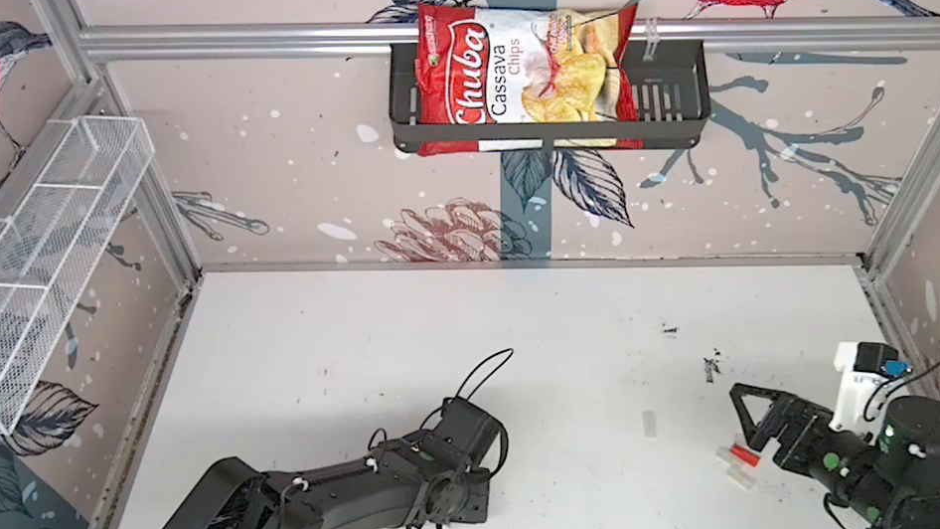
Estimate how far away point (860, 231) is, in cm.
123.0
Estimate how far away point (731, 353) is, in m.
1.114
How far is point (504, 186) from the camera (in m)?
1.172
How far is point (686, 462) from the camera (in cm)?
99.4
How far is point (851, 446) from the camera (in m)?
0.673
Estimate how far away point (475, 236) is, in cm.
123.7
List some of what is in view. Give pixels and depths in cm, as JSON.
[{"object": "white wire mesh shelf", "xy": [18, 301], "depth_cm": 77.0}]
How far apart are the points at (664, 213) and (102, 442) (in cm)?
93.3
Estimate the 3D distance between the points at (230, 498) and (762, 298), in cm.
94.6
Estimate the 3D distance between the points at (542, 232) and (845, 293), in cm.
51.8
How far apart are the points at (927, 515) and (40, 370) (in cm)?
82.0
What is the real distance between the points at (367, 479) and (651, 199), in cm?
76.7
